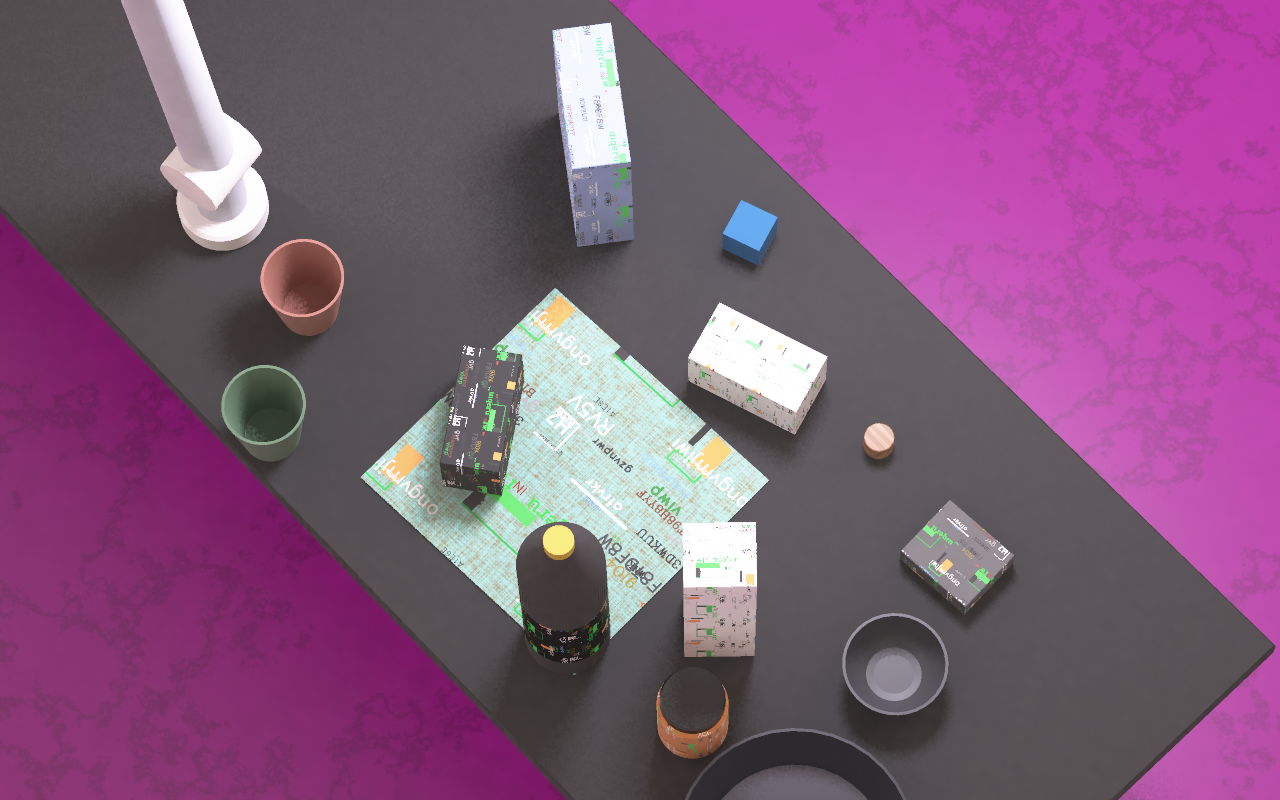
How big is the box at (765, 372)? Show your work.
Real size: about 13.3 cm
Edge pixels: (698, 339), (814, 397)
Size in the image = sqrt((814 - 698)^2 + (397 - 339)^2) = 130 px
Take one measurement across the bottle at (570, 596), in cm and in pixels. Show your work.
Real size: about 8.5 cm
Edge pixels: (520, 602), (607, 593)
Size in the image = sqrt((607 - 520)^2 + (602 - 593)^2) = 87 px
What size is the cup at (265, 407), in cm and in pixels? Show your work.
Real size: about 9.5 cm
Edge pixels: (237, 374), (297, 444)
Size in the image = sqrt((297 - 237)^2 + (444 - 374)^2) = 92 px
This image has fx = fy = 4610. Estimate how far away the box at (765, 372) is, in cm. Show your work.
Distance from the camera = focal length * real size / size in the image = 4610 * 13.3 / 130 = 471.6 cm
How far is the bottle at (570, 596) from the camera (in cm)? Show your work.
Distance from the camera = focal length * real size / size in the image = 4610 * 8.5 / 87 = 450.4 cm
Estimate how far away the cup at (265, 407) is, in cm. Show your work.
Distance from the camera = focal length * real size / size in the image = 4610 * 9.5 / 92 = 476.0 cm
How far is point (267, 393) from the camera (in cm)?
476.1
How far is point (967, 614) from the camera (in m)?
4.710
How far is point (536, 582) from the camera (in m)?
4.461
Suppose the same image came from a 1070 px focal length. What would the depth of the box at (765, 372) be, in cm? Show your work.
Distance from the camera = focal length * real size / size in the image = 1070 * 13.3 / 130 = 109.5 cm
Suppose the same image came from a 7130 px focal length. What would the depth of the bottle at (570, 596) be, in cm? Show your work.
Distance from the camera = focal length * real size / size in the image = 7130 * 8.5 / 87 = 696.6 cm
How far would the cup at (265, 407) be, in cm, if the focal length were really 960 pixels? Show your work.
Distance from the camera = focal length * real size / size in the image = 960 * 9.5 / 92 = 99.1 cm
